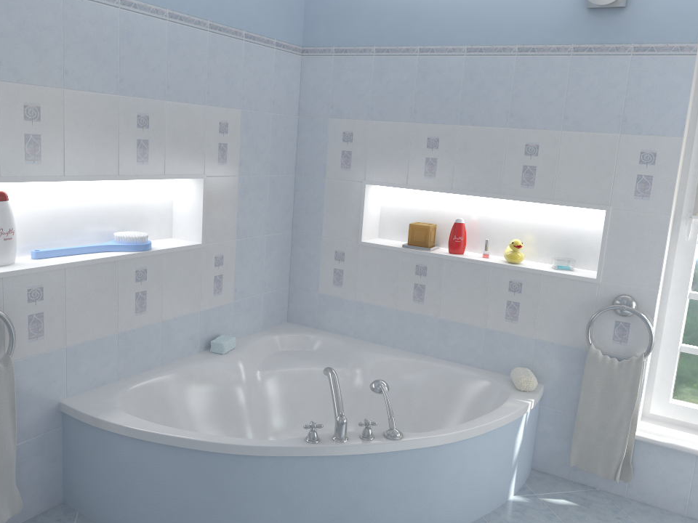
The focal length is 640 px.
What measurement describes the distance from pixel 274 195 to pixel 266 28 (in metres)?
0.88

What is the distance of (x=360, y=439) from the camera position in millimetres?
2438

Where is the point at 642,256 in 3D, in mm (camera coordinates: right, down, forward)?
(1302, -24, 2856)

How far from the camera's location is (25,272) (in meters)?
2.36

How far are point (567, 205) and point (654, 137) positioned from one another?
460 mm

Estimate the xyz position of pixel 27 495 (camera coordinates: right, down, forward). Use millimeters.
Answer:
(-1254, 911, 2523)

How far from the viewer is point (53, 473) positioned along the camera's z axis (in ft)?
8.57

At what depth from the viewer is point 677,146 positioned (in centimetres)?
273

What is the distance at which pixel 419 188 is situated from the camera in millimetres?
3352

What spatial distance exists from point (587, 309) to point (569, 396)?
442 millimetres

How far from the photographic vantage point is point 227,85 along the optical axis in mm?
3139

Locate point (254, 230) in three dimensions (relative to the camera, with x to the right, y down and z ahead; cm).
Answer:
(-51, -17, 349)

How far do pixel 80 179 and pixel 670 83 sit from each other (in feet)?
8.02

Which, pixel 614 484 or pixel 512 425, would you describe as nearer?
pixel 512 425

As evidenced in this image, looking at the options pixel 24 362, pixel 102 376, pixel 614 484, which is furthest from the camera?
pixel 614 484

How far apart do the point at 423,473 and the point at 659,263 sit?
1.38 metres

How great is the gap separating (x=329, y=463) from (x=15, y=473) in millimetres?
1200

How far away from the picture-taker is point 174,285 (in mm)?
3037

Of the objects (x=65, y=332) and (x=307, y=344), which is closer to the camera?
(x=65, y=332)

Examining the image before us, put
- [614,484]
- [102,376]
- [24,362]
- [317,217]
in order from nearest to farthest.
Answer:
[24,362]
[102,376]
[614,484]
[317,217]

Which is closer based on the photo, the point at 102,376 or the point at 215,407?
the point at 102,376

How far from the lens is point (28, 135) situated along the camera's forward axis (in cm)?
230

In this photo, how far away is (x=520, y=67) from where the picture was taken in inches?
119
